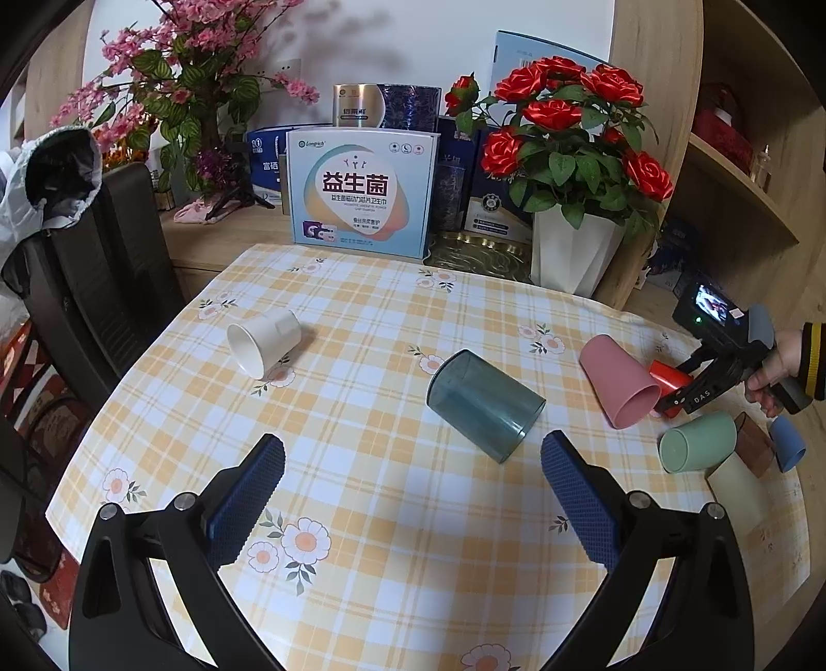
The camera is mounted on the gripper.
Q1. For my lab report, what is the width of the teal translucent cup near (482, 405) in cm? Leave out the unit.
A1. 7

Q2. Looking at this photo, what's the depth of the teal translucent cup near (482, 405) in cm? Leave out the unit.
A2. 25

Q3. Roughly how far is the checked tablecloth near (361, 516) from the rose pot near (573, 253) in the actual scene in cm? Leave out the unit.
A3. 46

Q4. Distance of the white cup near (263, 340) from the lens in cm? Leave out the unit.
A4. 29

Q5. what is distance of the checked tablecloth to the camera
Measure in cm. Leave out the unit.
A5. 23

